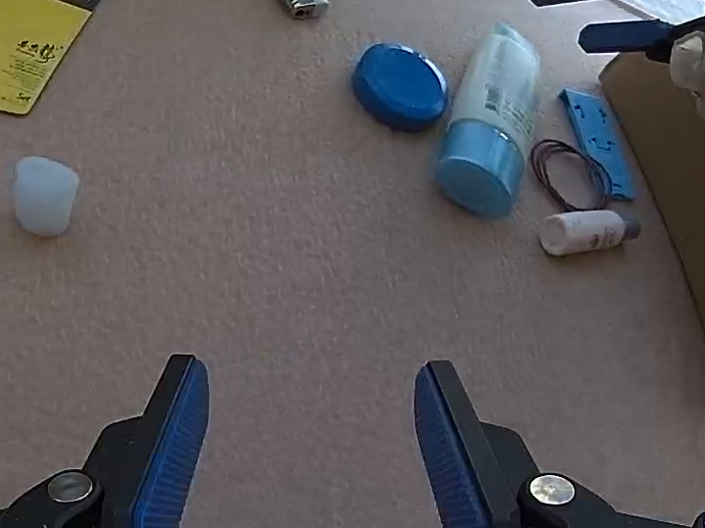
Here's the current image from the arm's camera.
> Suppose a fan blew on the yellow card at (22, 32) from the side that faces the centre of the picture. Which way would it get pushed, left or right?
left
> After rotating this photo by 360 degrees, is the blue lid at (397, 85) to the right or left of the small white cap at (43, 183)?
right
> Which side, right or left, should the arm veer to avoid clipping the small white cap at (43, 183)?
right
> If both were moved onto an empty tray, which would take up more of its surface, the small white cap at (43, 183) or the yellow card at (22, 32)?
the yellow card
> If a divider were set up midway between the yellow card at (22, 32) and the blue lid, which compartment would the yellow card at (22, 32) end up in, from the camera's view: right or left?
left
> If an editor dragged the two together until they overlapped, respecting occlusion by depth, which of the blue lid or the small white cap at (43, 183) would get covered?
the blue lid
